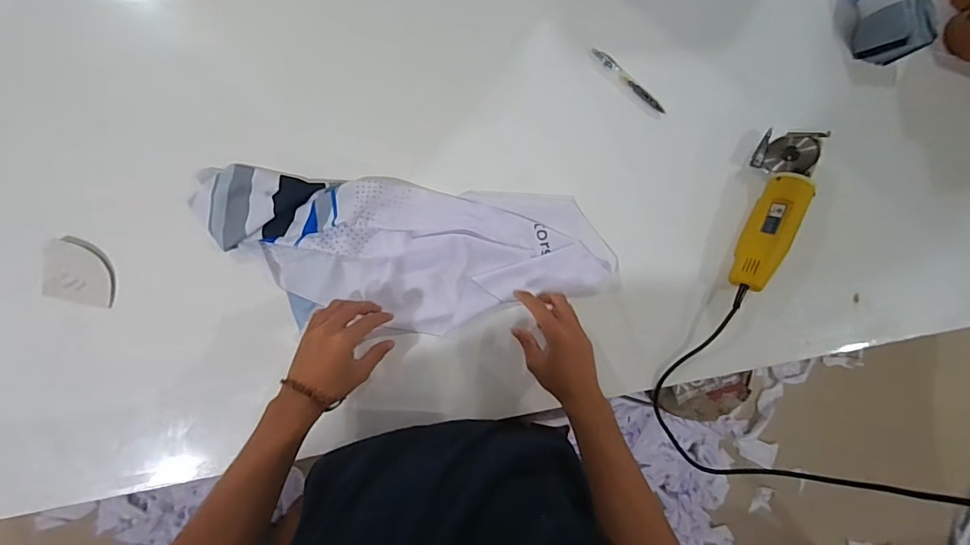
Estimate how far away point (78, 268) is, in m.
0.575
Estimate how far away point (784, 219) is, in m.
0.633
